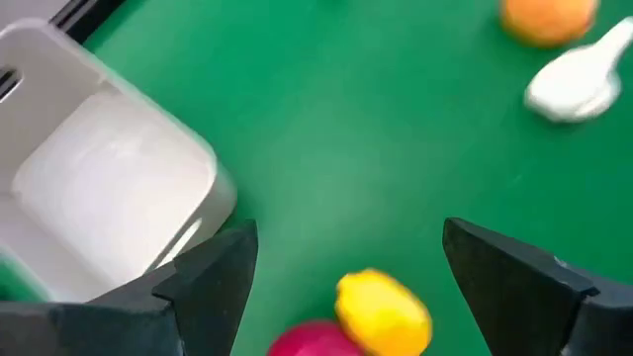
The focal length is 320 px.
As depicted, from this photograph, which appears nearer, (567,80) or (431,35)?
(567,80)

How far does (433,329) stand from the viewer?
246 mm

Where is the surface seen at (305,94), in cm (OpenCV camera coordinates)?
(-1.3, -8.0, 29.5)

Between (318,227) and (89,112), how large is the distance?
237 mm

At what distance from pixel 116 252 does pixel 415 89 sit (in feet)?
0.975

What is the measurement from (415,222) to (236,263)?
0.206 meters

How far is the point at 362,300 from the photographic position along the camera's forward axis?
0.217 metres

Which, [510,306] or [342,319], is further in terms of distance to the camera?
[342,319]

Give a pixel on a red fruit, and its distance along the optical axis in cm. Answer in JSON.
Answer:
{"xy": [312, 339], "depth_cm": 20.4}

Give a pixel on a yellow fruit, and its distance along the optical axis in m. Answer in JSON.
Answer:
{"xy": [384, 311], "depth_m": 0.213}

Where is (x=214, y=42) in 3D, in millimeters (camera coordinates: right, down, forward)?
(-102, -136, 311)

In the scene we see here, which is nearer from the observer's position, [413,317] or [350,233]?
[413,317]

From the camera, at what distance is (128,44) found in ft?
1.025

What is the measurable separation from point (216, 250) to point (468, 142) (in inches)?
10.20

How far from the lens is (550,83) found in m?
0.261

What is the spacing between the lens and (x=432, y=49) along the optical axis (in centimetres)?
30.2

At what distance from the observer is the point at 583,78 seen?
248 millimetres

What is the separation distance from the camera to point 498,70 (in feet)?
0.969

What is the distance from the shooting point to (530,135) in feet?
0.918
